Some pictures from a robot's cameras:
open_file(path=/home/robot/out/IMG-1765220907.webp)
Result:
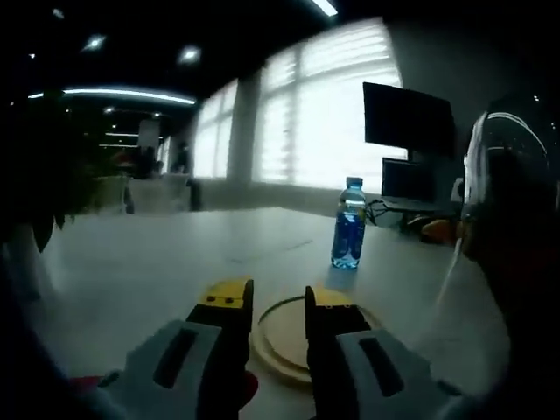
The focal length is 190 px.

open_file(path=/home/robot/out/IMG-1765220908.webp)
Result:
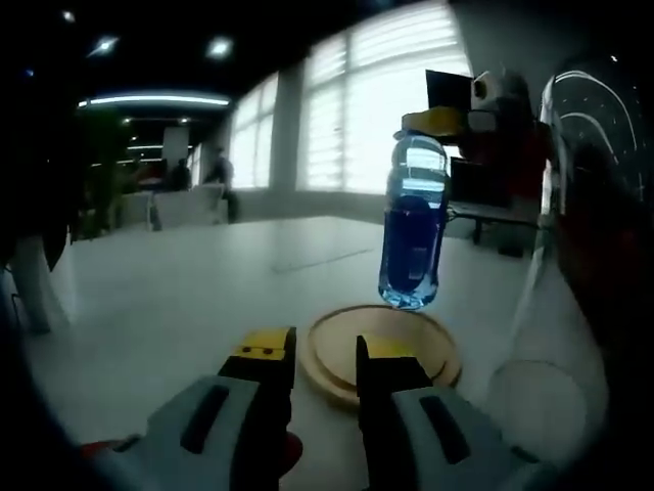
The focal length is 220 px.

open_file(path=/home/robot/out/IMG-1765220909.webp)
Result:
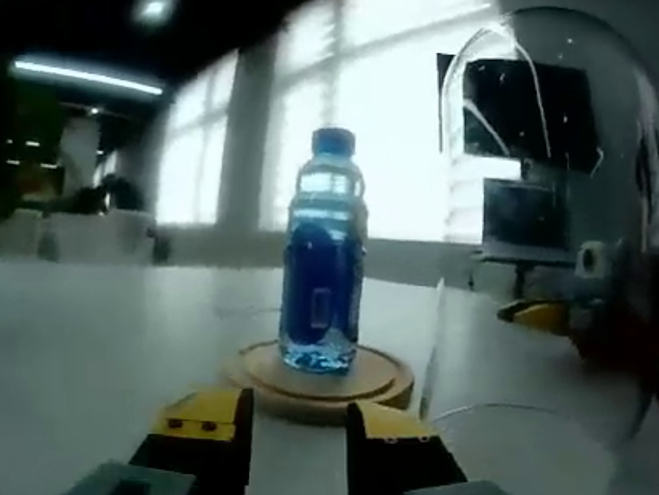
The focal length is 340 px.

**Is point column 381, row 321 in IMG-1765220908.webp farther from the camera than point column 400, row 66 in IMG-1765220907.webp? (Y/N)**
N

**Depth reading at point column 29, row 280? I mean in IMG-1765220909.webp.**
0.560m

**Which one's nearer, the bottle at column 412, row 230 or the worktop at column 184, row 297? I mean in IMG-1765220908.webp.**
the bottle

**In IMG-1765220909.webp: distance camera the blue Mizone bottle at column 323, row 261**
0.274m

